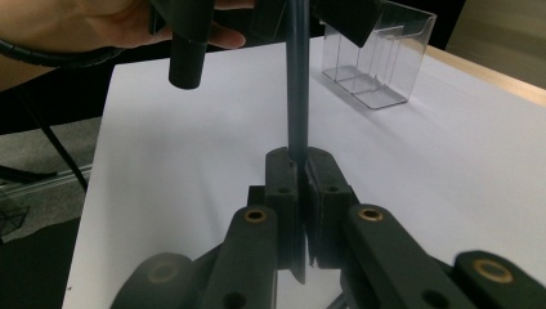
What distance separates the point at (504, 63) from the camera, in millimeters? Approximately 1224 millimeters.
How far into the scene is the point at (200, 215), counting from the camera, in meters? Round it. Approximately 0.22 meters.
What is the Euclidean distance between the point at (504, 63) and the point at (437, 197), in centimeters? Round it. Approximately 140 centimeters.
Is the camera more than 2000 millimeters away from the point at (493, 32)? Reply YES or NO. NO.
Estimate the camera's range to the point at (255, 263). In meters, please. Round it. Approximately 0.05 meters.
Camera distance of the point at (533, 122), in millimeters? Approximately 303 millimeters.
